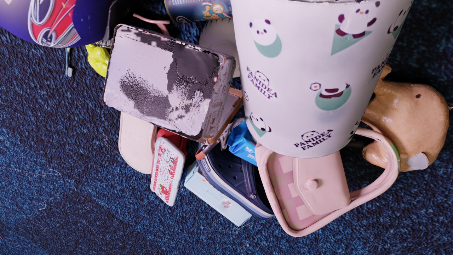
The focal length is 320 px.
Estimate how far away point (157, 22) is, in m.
0.575
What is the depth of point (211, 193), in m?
0.740
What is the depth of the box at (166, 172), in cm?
76.7
